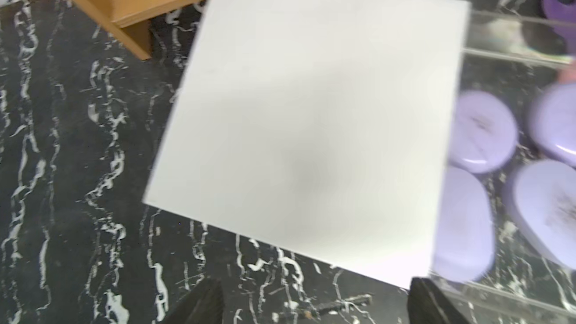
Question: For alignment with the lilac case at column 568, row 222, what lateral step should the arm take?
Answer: My estimate is 13.5 centimetres to the right.

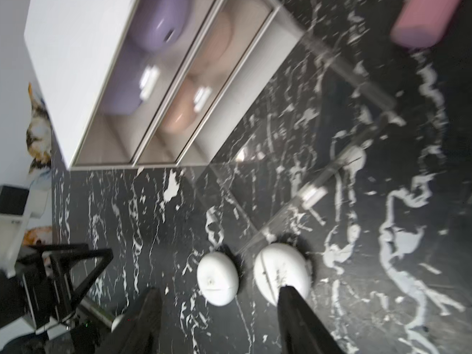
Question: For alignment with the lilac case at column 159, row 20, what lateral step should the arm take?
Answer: My estimate is 3.8 centimetres to the left.

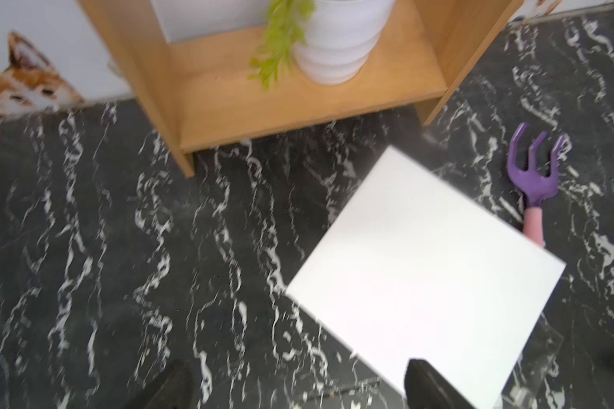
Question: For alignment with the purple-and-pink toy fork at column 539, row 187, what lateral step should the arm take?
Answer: My estimate is 33.5 centimetres to the right.

